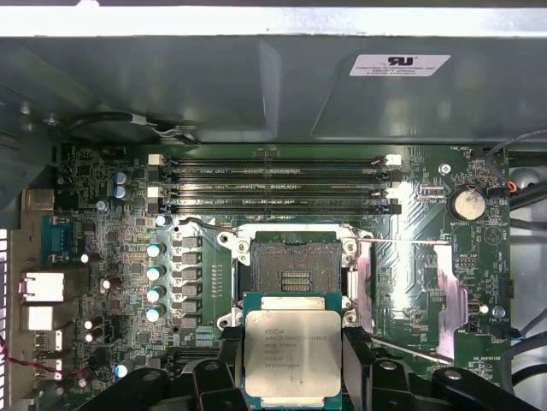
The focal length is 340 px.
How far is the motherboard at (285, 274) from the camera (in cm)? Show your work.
Actual span: about 28.0 cm
Edge pixels: (88, 277), (509, 272)
Apparent span = sqrt((509 - 88)^2 + (277 - 272)^2) = 421 px
Distance = focal length * actual span / apparent span = 340 * 28.0 / 421 = 22.6 cm
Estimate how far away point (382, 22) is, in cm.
7.7
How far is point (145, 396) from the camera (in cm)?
9.4
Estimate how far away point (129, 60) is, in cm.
10.6
